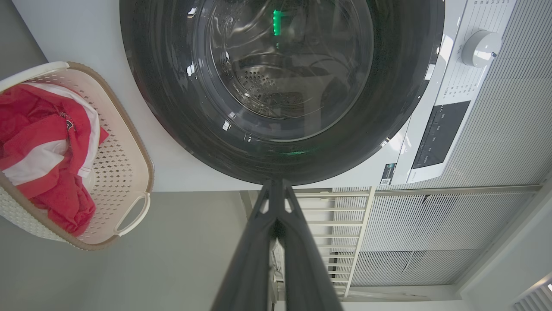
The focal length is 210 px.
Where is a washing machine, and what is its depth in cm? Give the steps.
Pixel: (311, 92)
Edges: (141, 93), (477, 93)
Size in the image = 477 - 141 = 336 px
Real size ≈ 63.6 cm
Distance from the camera = focal length × real size / size in the image = 210 × 63.6 / 336 = 39.8 cm
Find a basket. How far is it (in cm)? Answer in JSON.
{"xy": [119, 182], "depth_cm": 50.1}
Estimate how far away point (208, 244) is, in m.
1.134
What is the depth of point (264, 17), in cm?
36.9
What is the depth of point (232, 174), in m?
0.468
